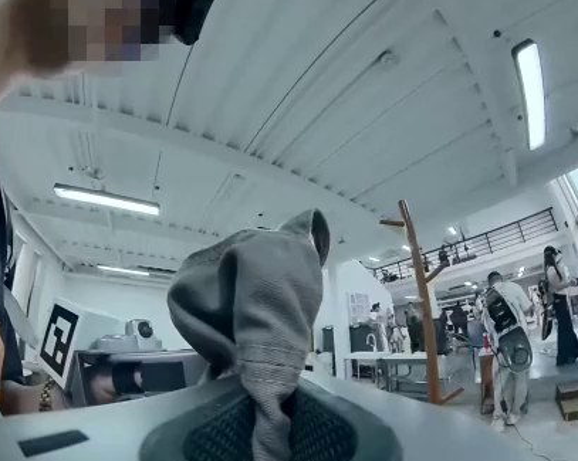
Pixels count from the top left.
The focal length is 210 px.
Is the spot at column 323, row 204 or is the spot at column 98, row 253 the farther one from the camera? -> spot at column 98, row 253
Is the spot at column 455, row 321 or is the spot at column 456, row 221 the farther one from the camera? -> spot at column 455, row 321
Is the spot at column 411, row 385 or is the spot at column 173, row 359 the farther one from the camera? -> spot at column 411, row 385
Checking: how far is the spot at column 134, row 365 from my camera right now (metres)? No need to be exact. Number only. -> 0.1
